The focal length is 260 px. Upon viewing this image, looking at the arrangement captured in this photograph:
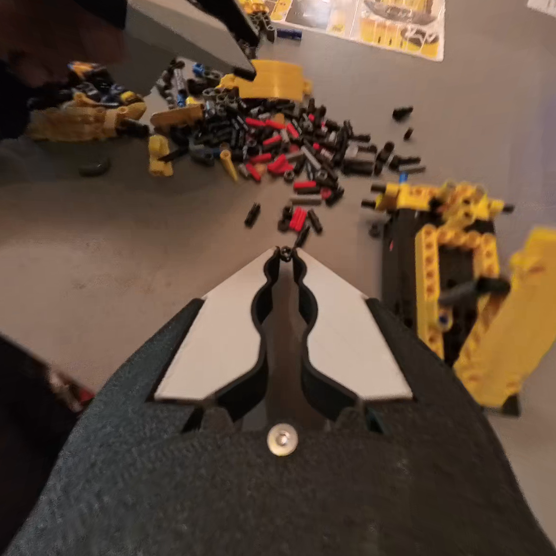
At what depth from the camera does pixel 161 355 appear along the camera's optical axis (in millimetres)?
76

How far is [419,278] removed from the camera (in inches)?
5.13

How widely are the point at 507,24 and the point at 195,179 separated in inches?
15.11

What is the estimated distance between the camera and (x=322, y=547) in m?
0.040

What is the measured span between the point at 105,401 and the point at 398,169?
0.218 meters

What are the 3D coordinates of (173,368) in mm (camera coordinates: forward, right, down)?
(72, -28, 25)

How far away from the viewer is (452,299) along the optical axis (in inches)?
4.11

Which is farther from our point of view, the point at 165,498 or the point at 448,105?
the point at 448,105

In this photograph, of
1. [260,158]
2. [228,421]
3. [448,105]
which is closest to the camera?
[228,421]

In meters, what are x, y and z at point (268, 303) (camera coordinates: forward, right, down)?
(0.107, -0.004, 0.010)

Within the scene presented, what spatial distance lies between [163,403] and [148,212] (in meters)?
0.146

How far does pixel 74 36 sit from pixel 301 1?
0.254 meters

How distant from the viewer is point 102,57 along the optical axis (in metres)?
0.134

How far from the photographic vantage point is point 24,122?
17.3 cm

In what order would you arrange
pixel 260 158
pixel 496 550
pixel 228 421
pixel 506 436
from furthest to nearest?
pixel 260 158 → pixel 506 436 → pixel 228 421 → pixel 496 550

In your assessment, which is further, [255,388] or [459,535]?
[255,388]

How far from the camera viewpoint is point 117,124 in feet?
0.630

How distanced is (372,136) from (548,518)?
0.259 meters

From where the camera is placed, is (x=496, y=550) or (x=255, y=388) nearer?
(x=496, y=550)

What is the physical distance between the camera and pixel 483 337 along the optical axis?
9.4 centimetres

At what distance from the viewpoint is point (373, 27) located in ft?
0.846

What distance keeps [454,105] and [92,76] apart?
11.83 inches

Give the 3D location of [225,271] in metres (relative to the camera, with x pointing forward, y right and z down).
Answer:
(0.165, -0.033, -0.004)
